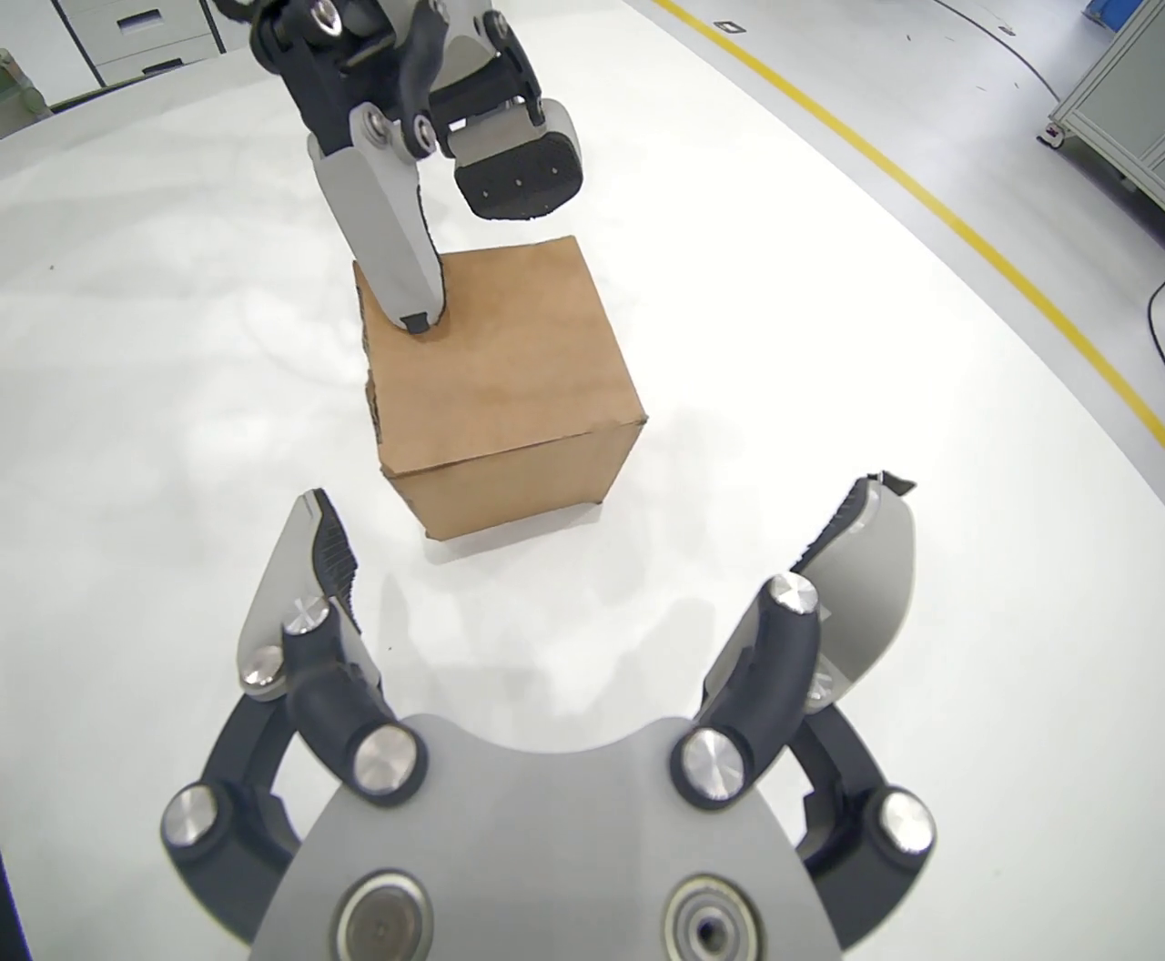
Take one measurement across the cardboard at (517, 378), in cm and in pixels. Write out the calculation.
Actual size: about 8.1 cm
Endpoints: (369, 409), (622, 357)
Size in the image = sqrt((622 - 369)^2 + (409 - 357)^2) = 258 px
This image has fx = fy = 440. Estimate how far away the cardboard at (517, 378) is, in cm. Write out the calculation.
Depth = focal length * actual size / size in the image = 440 * 8.1 / 258 = 13.8 cm
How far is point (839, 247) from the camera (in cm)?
28.7
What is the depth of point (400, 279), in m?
0.127
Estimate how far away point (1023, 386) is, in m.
0.250
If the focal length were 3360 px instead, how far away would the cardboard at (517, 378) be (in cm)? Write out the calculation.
Depth = focal length * actual size / size in the image = 3360 * 8.1 / 258 = 105.5 cm
